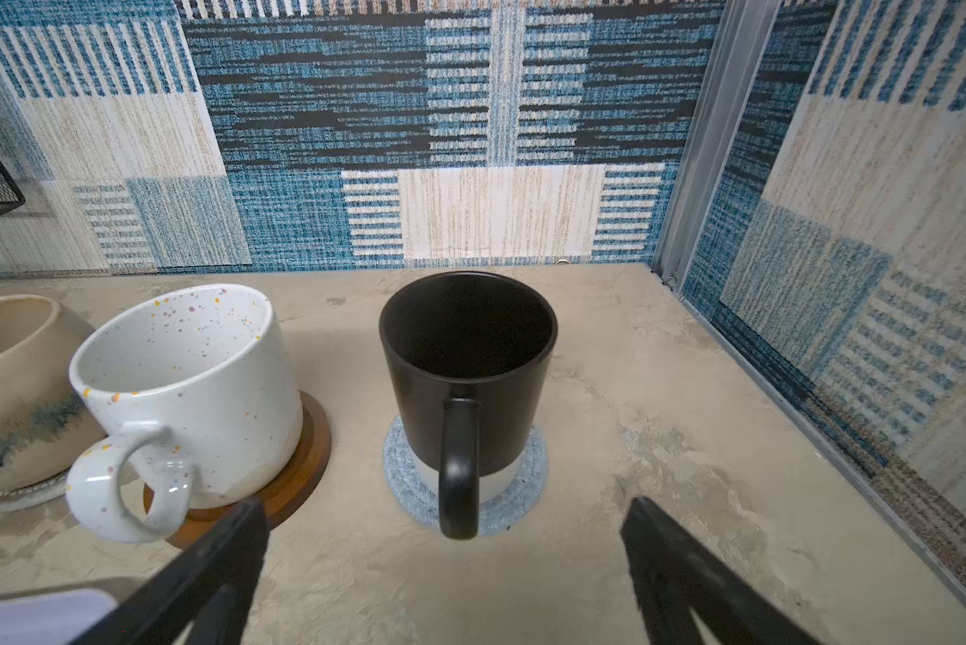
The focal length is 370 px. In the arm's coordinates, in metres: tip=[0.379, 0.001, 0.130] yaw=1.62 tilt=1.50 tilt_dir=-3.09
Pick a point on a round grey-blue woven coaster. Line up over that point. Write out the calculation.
Round grey-blue woven coaster: pixel (404, 483)
Where the gripper would land: below the image
Gap right in the image ≈ -0.026 m
Gap up in the image ≈ 0.089 m
Image right, in the arm's axes = (cos(yaw), sin(yaw)) = (cos(1.62), sin(1.62)) = (-0.049, 0.999)
Image up, in the arm's axes = (-sin(yaw), cos(yaw)) = (-0.999, -0.049)
Move = gap right × image right + gap up × image up = -0.026 × (-0.049, 0.999) + 0.089 × (-0.999, -0.049) = (-0.088, -0.030) m
New position = tip + move = (0.379, 0.001) + (-0.088, -0.030) = (0.291, -0.029) m
Distance to move = √((-0.088)² + (-0.030)²) = 0.093 m
Lined up already (within 0.02 m)? 0.093 ≥ 0.02, so no
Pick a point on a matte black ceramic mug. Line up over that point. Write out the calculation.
Matte black ceramic mug: pixel (512, 398)
Where the gripper would land: below the image
Gap right in the image ≈ 0.030 m
Gap up in the image ≈ 0.065 m
Image right, in the arm's axes = (cos(yaw), sin(yaw)) = (cos(1.62), sin(1.62)) = (-0.049, 0.999)
Image up, in the arm's axes = (-sin(yaw), cos(yaw)) = (-0.999, -0.049)
Move = gap right × image right + gap up × image up = 0.030 × (-0.049, 0.999) + 0.065 × (-0.999, -0.049) = (-0.066, 0.027) m
New position = tip + move = (0.379, 0.001) + (-0.066, 0.027) = (0.313, 0.028) m
Distance to move = √((-0.066)² + 0.027²) = 0.071 m
Lined up already (within 0.02 m)? 0.071 ≥ 0.02, so no
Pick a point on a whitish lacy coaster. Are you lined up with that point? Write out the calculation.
Whitish lacy coaster: pixel (14, 498)
Where the gripper would land: below the image
Gap right in the image ≈ -0.264 m
Gap up in the image ≈ 0.084 m
Image right, in the arm's axes = (cos(yaw), sin(yaw)) = (cos(1.62), sin(1.62)) = (-0.049, 0.999)
Image up, in the arm's axes = (-sin(yaw), cos(yaw)) = (-0.999, -0.049)
Move = gap right × image right + gap up × image up = -0.264 × (-0.049, 0.999) + 0.084 × (-0.999, -0.049) = (-0.071, -0.268) m
New position = tip + move = (0.379, 0.001) + (-0.071, -0.268) = (0.308, -0.267) m
Distance to move = √((-0.071)² + (-0.268)²) = 0.277 m
Lined up (within 0.02 m)? 0.277 ≥ 0.02, so no
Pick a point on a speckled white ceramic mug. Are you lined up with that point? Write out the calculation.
Speckled white ceramic mug: pixel (200, 398)
Where the gripper would land: below the image
Gap right in the image ≈ -0.108 m
Gap up in the image ≈ 0.068 m
Image right, in the arm's axes = (cos(yaw), sin(yaw)) = (cos(1.62), sin(1.62)) = (-0.049, 0.999)
Image up, in the arm's axes = (-sin(yaw), cos(yaw)) = (-0.999, -0.049)
Move = gap right × image right + gap up × image up = -0.108 × (-0.049, 0.999) + 0.068 × (-0.999, -0.049) = (-0.063, -0.111) m
New position = tip + move = (0.379, 0.001) + (-0.063, -0.111) = (0.316, -0.110) m
Distance to move = √((-0.063)² + (-0.111)²) = 0.128 m
Lined up (within 0.02 m)? 0.128 ≥ 0.02, so no
